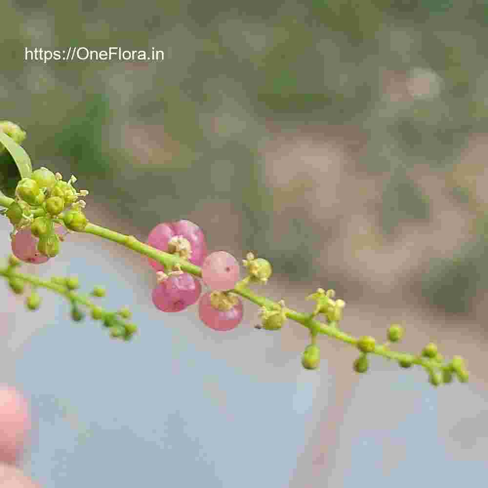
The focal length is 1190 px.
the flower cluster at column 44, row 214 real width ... 0.01 m
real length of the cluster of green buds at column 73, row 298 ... 0.02 m
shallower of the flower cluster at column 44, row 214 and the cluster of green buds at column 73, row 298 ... The flower cluster
